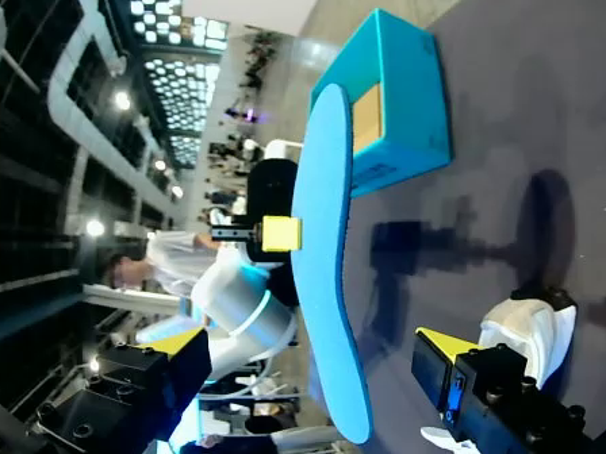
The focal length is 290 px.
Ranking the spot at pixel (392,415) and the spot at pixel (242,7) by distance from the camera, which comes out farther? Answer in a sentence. From the camera's viewpoint, the farther of the spot at pixel (392,415) and the spot at pixel (242,7) is the spot at pixel (242,7).
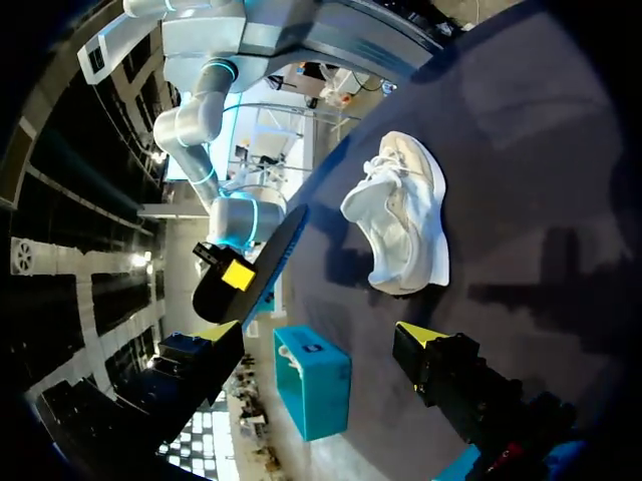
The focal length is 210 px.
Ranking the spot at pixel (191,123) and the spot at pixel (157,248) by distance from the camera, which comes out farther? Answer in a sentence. From the camera's viewpoint, the farther of the spot at pixel (191,123) and the spot at pixel (157,248) is the spot at pixel (157,248).
